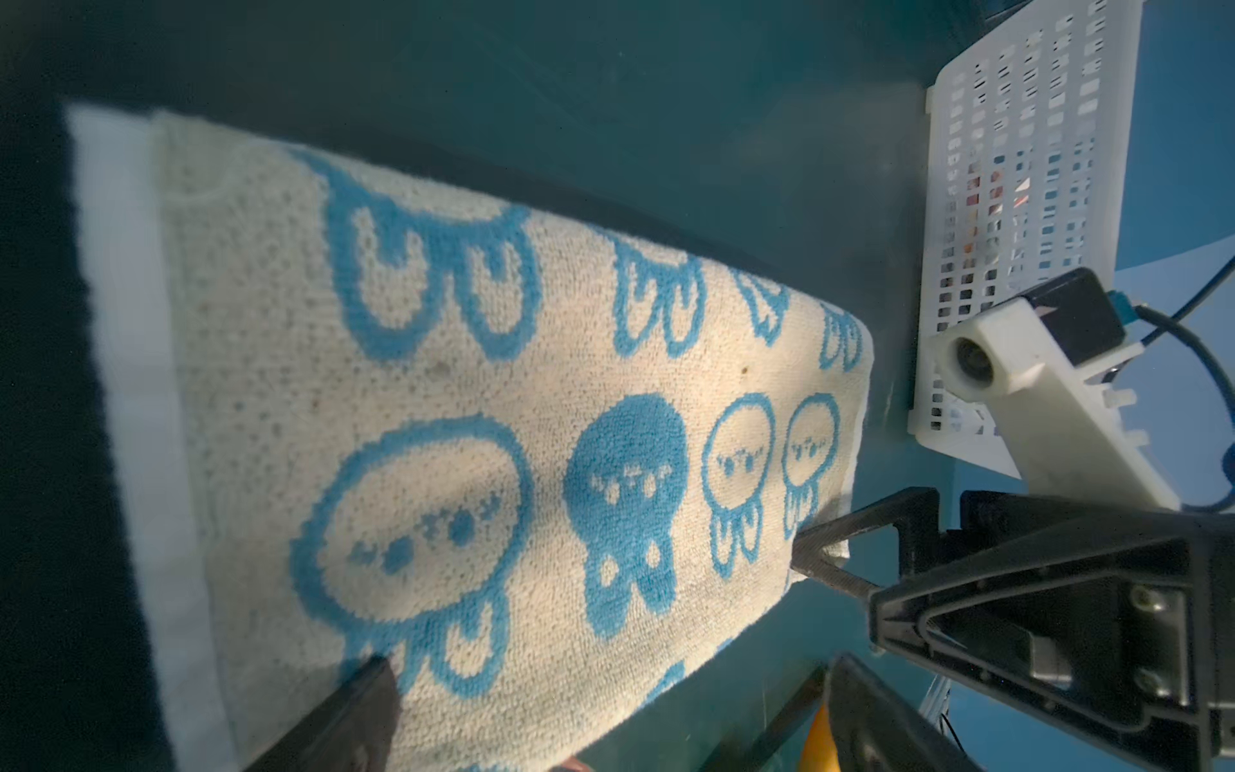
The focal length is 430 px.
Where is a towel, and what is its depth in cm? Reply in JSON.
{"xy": [482, 435], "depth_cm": 9.9}
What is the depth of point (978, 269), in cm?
31.1
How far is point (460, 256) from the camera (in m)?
0.091
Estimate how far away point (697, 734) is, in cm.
18.2
